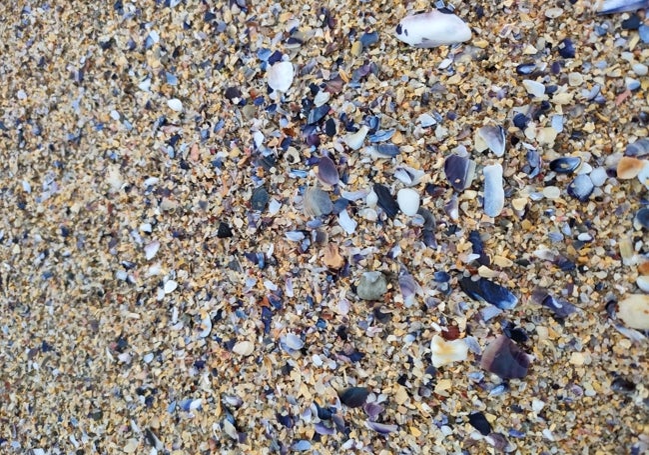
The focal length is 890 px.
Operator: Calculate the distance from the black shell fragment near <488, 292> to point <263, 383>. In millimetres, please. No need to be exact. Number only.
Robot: 119
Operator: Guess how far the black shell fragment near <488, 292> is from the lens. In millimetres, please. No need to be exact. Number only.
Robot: 392
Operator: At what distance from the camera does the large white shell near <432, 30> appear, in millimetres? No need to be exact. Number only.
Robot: 402
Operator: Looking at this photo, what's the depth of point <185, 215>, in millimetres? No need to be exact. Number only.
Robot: 452
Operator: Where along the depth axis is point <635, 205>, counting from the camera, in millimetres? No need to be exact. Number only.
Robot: 375
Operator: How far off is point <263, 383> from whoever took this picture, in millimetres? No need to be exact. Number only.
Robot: 431
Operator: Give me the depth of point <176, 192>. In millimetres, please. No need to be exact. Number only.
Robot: 455
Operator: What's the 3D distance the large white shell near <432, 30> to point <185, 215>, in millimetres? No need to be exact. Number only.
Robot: 154
